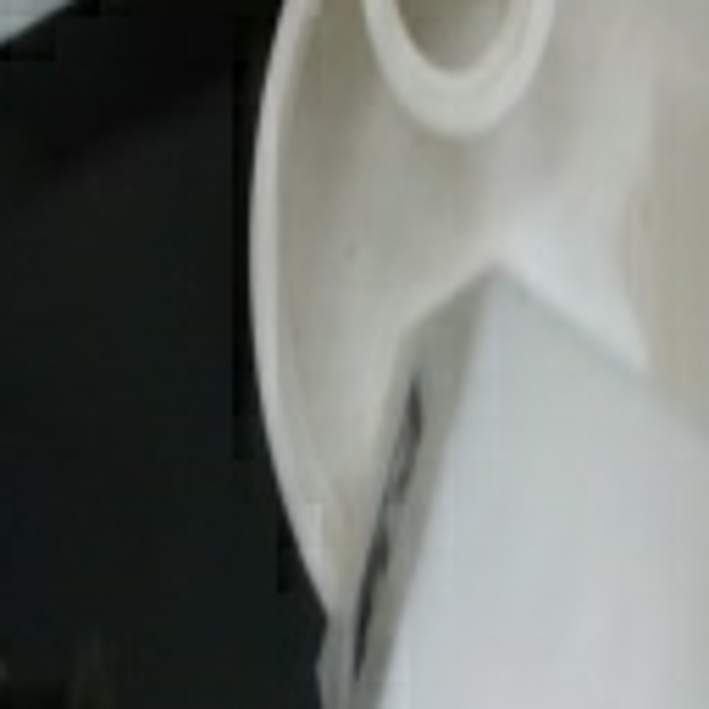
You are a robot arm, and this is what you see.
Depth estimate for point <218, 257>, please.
Point <218, 257> sits about 174 mm away.
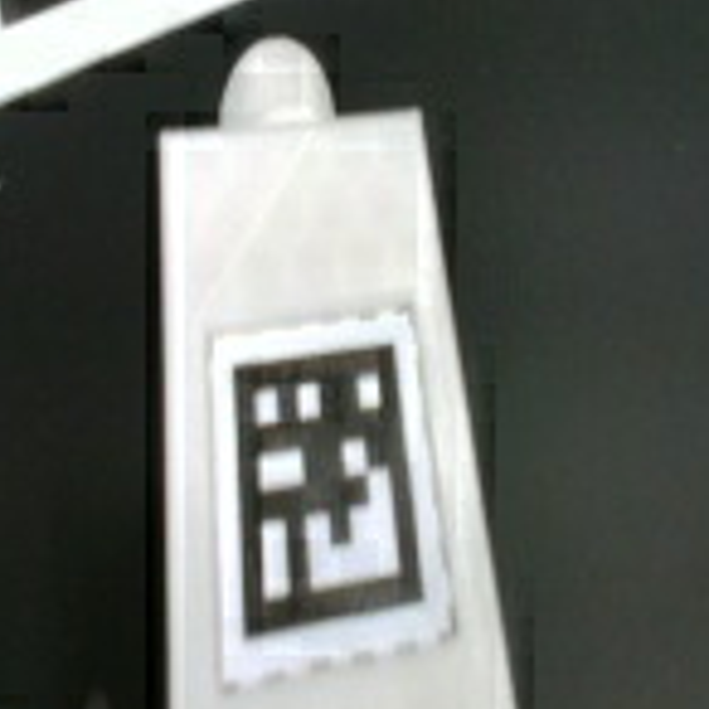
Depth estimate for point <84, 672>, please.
Point <84, 672> sits about 111 mm away.
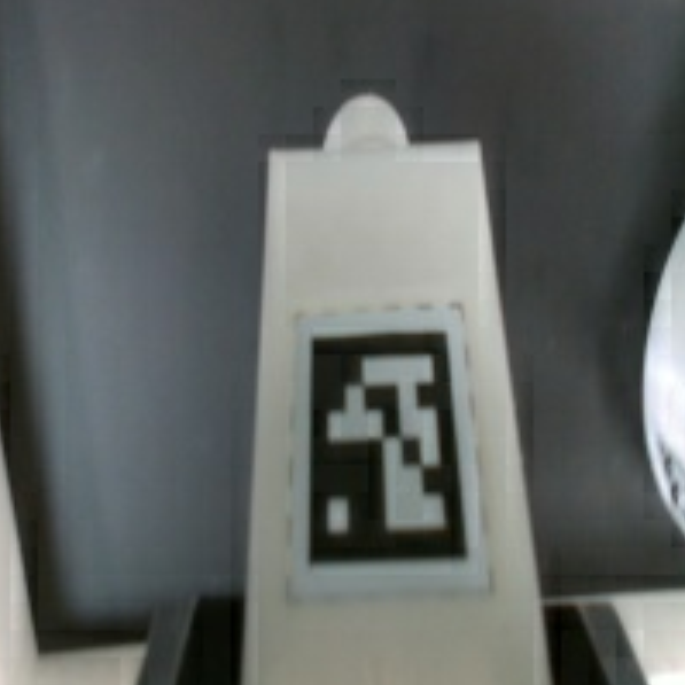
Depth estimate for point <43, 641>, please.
Point <43, 641> sits about 218 mm away.
